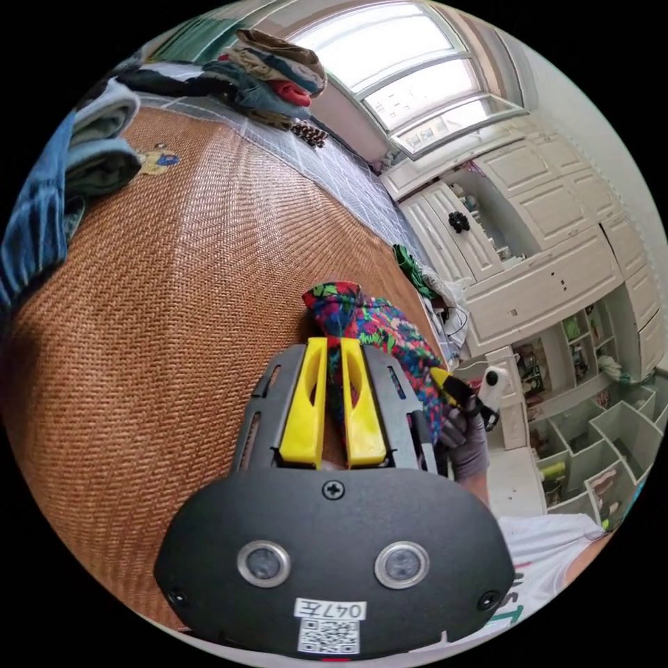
The camera depth at point <176, 311> is 15.2 cm.
The camera depth at point <367, 174> is 196.0 cm.
Of point <316, 213> and point <293, 239>, the one farther from the camera is point <316, 213>.
The distance between the lens and point <492, 293> is 166.5 cm.
Depth comparison of point <267, 266> and point <476, 259>: the farther is point <476, 259>.
